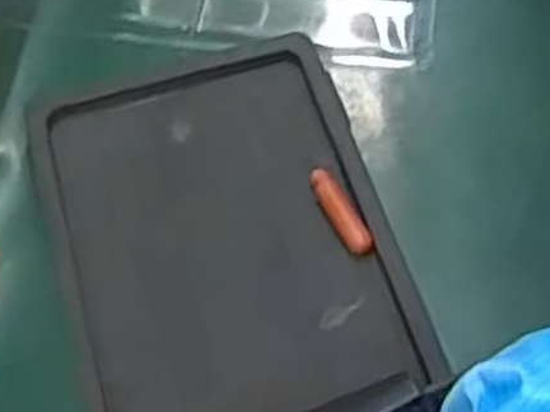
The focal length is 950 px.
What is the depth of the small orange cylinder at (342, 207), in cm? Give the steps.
Edge pixels: (315, 168), (367, 256)
True size ≈ 5.0 cm
Size in the image = √((367 - 315)² + (256 - 168)²) = 102 px
Distance from the camera = focal length × true size / size in the image = 950 × 5.0 / 102 = 46.6 cm
